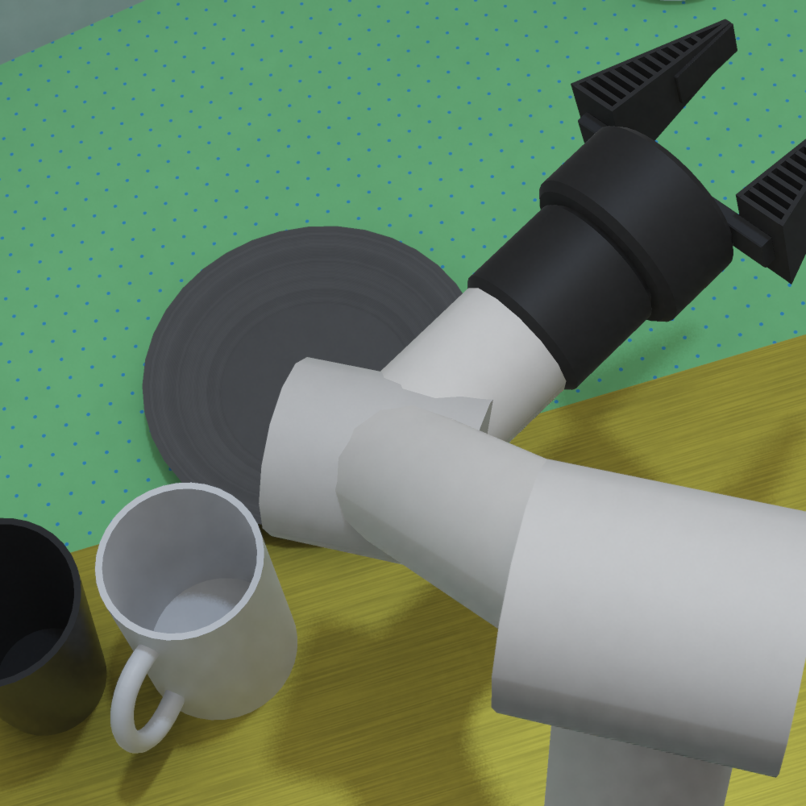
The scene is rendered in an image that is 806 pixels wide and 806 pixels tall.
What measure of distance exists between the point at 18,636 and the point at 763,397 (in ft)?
1.256

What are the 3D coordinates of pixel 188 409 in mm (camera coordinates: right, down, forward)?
(-108, 3, 925)

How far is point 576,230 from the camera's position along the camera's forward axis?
674 millimetres

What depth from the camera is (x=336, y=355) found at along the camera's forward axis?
0.941m

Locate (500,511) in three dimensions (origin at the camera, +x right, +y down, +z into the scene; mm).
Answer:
(28, 31, 525)

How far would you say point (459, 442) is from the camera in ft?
1.933

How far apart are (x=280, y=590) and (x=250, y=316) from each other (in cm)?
18.3

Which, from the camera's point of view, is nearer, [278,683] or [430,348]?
[430,348]

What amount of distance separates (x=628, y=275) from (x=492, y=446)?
0.413 feet

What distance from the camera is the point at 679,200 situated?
0.669m

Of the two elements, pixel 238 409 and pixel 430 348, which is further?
pixel 238 409

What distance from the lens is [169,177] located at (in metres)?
1.009

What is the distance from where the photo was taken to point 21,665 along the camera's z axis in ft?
2.875

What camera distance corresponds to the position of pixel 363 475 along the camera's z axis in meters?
0.624

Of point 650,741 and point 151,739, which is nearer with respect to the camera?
point 650,741

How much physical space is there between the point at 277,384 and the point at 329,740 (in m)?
0.189

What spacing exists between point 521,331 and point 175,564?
0.265m

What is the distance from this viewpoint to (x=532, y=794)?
0.830 meters

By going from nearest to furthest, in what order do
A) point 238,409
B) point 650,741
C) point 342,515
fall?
point 650,741 → point 342,515 → point 238,409

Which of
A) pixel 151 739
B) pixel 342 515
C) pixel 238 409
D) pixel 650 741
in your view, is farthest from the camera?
pixel 238 409

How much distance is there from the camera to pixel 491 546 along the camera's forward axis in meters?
0.520

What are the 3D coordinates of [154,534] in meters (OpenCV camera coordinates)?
(-0.112, 0.059, 0.827)

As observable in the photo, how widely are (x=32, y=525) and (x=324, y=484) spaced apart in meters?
0.203
